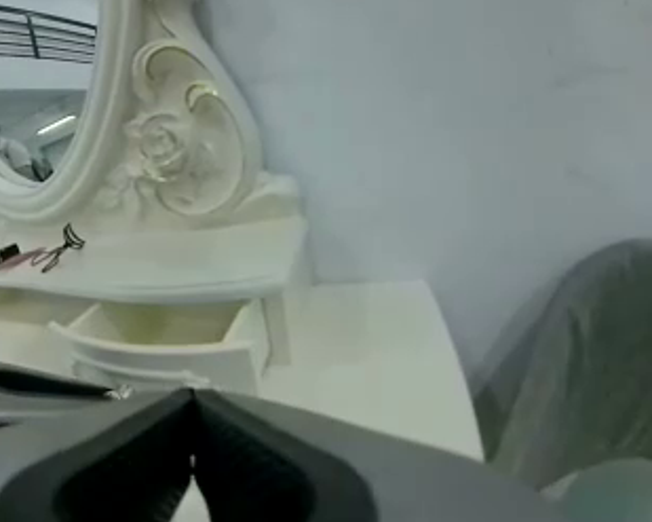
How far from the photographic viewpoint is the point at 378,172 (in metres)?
0.323

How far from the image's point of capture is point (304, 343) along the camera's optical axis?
0.289m

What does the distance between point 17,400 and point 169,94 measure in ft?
0.963

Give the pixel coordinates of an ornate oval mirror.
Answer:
(28, 7)

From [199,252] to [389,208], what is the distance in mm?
194

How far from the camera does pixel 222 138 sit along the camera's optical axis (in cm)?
27.9

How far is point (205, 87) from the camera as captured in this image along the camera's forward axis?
254 mm

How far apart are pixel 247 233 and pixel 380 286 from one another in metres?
0.158

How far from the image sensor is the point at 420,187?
32.7cm

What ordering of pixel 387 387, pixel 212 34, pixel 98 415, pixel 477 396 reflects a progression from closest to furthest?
pixel 98 415 < pixel 387 387 < pixel 212 34 < pixel 477 396

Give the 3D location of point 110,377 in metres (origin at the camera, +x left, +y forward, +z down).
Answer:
(0.136, 0.174, 0.083)

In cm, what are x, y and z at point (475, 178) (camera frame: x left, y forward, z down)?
(-15.0, 32.0, -7.6)

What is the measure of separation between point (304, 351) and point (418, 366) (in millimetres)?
92

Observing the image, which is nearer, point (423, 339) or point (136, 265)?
point (136, 265)

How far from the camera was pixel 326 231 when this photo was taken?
35.1 centimetres

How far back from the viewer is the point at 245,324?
0.679ft

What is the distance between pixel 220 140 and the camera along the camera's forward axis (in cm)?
28.0

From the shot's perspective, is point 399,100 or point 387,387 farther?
point 399,100
